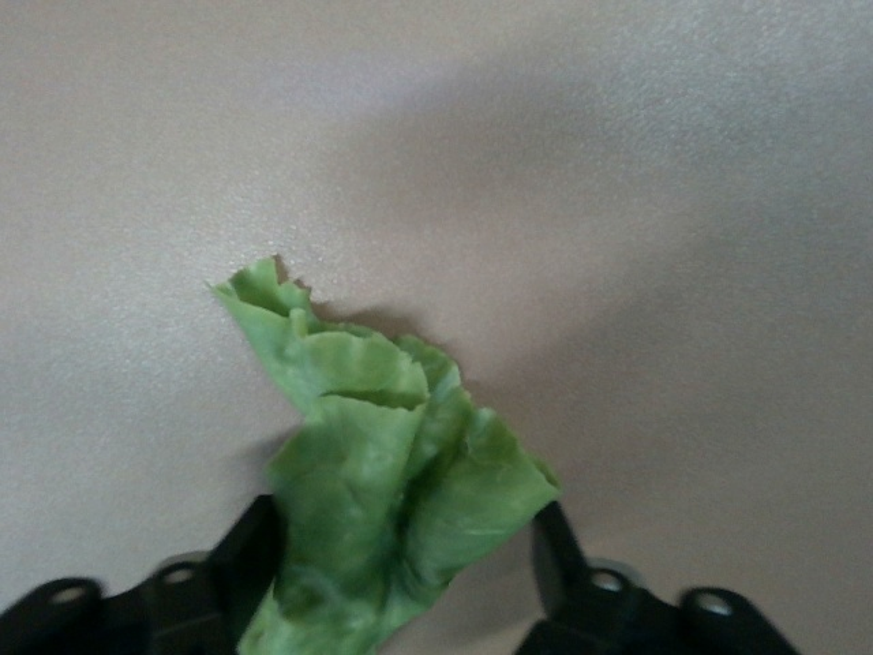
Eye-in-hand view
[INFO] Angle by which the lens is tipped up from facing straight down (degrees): 12°
